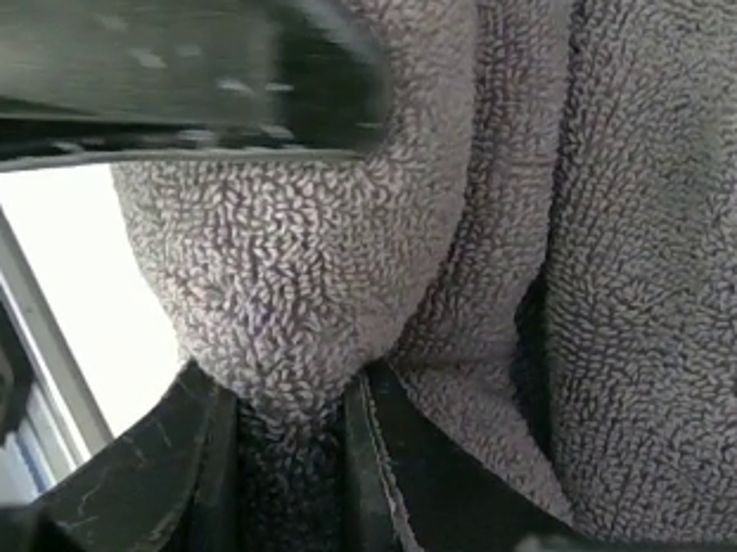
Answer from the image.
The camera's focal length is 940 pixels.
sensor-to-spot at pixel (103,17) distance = 97 millimetres
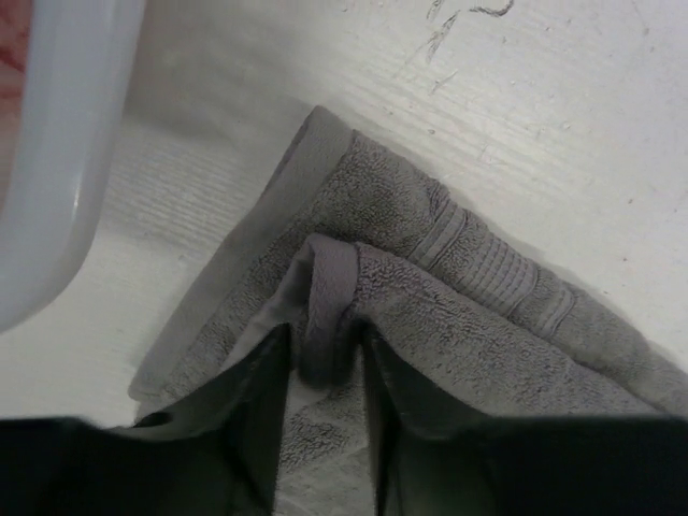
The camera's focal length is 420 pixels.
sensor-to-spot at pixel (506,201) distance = 180 millimetres
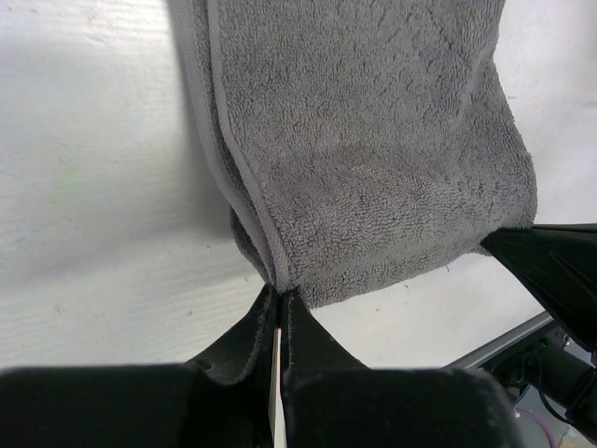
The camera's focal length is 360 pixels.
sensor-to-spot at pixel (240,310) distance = 217 millimetres
